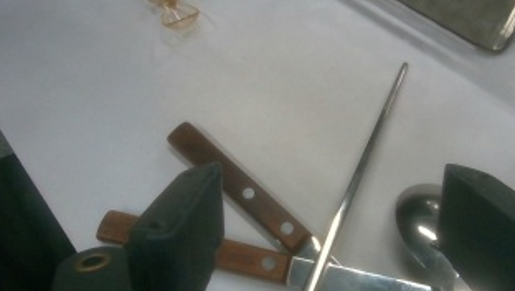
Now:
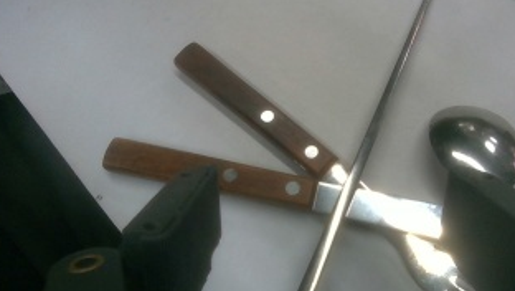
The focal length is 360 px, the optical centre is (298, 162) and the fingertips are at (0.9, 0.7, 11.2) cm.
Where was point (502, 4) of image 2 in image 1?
[465, 88]
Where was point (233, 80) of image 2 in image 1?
[219, 158]
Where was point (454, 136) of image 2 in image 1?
[419, 214]
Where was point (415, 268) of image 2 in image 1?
out of view
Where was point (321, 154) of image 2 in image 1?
[296, 230]
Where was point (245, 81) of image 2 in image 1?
[230, 158]
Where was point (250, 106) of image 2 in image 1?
[233, 183]
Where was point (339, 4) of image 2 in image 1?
[319, 85]
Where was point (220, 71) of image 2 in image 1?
[208, 150]
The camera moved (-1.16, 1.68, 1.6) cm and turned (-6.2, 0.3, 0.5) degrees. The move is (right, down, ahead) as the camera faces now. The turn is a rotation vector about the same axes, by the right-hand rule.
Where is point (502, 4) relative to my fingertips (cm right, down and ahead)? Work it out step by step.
In image 1: (465, 88)
Lens distortion: small
Corrected for the turn = (465, 88) rotated by (6.2, -0.3, -0.5) degrees = (467, 45)
Parallax in y = 45 − 4 = 41 px
Pixels from centre = 45 − 162 = -117 px
Depth = (focal length × move down − pixels from centre × move ahead) / parallax = (360 × 1.68 − (-117) × 1.6) / 41 = (604.8 − (-187.2)) / 41 = 792 / 41 = 19.3 cm
Right of the camera ≈ 11.1 cm
Down from the camera ≈ -8.6 cm
Offset = (right, down, depth) − fingertips = (11.1, -8.6, 19.3) − (0.9, 0.7, 11.2) = (10.2, -9.3, 8.1) cm
Is that point where the fingertips would close? no
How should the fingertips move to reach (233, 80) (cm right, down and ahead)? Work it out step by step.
In image 1: (219, 158)
Lens distortion: small
Corrected for the turn = (219, 158) rotated by (6.2, -0.3, -0.5) degrees = (216, 120)
Parallax in y = 120 − 80 = 40 px
Pixels from centre = 120 − 162 = -42 px
Depth = (focal length × move down − pixels from centre × move ahead) / parallax = (360 × 1.68 − (-42) × 1.6) / 40 = (604.8 − (-67.2)) / 40 = 672 / 40 = 16.8 cm
Right of the camera = (x − centre x) × depth / focal length = (233 − 298) × 16.8 / 360 = -3.0 cm
Down from the camera = (y − centre y) × depth / focal length = (80 − 162) × 16.8 / 360 = -3.8 cm
Offset = (right, down, depth) − fingertips = (-3.0, -3.8, 16.8) − (0.9, 0.7, 11.2) = (-3.9, -4.5, 5.6) cm
Is that point where the fingertips would close? no
